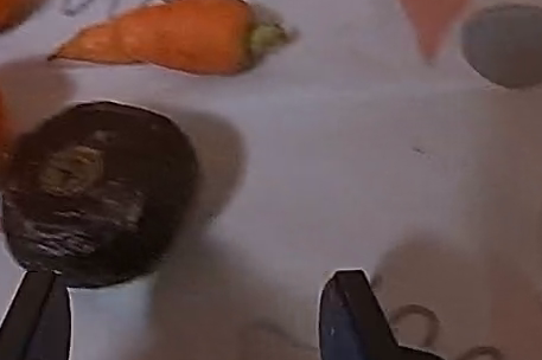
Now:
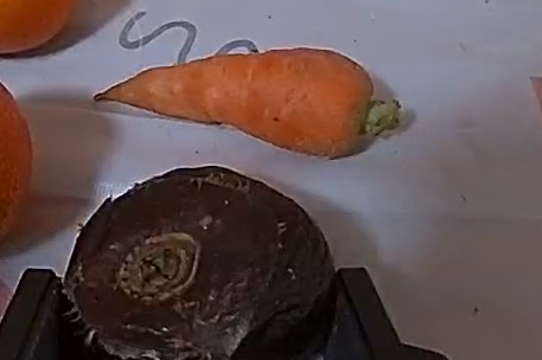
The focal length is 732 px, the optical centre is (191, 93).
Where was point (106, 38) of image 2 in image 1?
[51, 10]
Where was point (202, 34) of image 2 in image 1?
out of view
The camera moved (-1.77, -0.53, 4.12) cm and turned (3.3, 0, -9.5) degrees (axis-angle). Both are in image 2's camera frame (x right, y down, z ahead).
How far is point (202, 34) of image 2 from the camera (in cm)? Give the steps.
Same point in image 1: out of view, so can't triangulate
Estimated depth ≈ 17.2 cm
